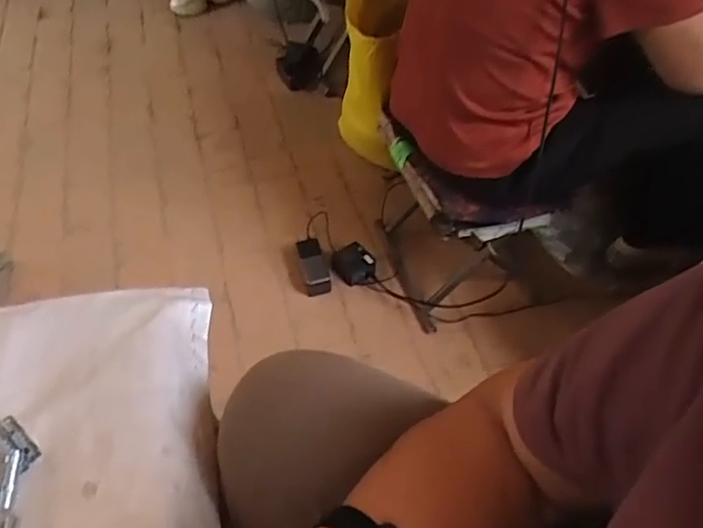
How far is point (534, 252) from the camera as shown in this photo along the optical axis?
4.436ft

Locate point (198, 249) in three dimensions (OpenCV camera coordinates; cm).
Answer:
(-32.4, -3.1, 133.4)

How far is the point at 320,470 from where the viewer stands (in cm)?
52.1

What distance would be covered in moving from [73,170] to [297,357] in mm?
1250

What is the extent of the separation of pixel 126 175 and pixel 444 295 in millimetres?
898

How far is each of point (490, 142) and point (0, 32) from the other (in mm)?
1406

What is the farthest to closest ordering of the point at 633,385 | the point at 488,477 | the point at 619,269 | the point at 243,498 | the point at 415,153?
1. the point at 619,269
2. the point at 415,153
3. the point at 243,498
4. the point at 488,477
5. the point at 633,385

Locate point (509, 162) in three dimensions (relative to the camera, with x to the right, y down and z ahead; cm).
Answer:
(26.3, -16.9, 104.5)

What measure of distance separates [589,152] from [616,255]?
0.392m

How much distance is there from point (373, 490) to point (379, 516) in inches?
0.71

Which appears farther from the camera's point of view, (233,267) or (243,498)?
(233,267)

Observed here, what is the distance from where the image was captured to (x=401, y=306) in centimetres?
131.1

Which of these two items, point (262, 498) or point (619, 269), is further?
point (619, 269)

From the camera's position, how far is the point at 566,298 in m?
1.355

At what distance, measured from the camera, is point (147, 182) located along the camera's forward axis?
1675 millimetres

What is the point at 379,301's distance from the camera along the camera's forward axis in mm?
1333

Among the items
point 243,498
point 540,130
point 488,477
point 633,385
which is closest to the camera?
point 633,385

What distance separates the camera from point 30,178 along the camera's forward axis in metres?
1.502

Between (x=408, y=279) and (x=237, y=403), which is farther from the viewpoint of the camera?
(x=408, y=279)

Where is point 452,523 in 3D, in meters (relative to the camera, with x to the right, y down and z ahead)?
(0.069, 0.178, 0.430)

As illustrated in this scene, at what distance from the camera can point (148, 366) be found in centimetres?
54.5

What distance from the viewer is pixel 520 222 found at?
112.7cm

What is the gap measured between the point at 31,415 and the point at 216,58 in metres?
1.476
